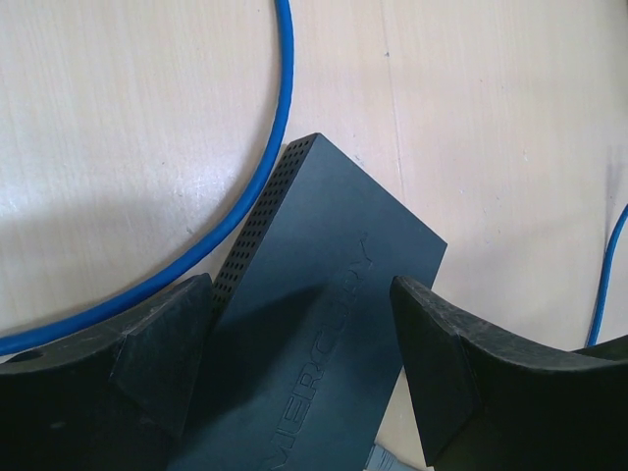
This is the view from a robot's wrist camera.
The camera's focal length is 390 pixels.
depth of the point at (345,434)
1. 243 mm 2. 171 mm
2.
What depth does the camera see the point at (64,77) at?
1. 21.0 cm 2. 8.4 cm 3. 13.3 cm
3.
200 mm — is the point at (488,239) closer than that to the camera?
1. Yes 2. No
2.
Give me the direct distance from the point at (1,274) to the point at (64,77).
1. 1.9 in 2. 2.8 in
2.
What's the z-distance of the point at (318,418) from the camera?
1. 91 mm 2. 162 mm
2.
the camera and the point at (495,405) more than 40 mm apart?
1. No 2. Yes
2.
